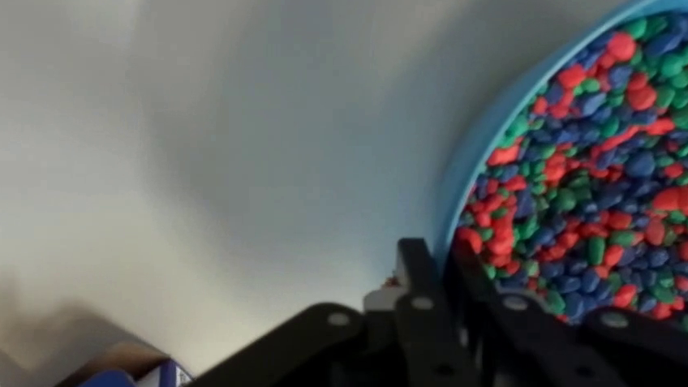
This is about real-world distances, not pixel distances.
Distance (the point at (634, 260), the point at (34, 174)): 8.0 inches
more distant of the point at (340, 369) / the point at (572, 19): The point at (572, 19)
excess range of the point at (634, 260) relative to the point at (398, 248): 2.0 inches
distance from camera to the point at (142, 255): 8.0 inches
Euclidean the point at (340, 369)–the point at (190, 243): 4.2 inches
Euclidean the point at (398, 248)–the point at (572, 19): 4.4 inches
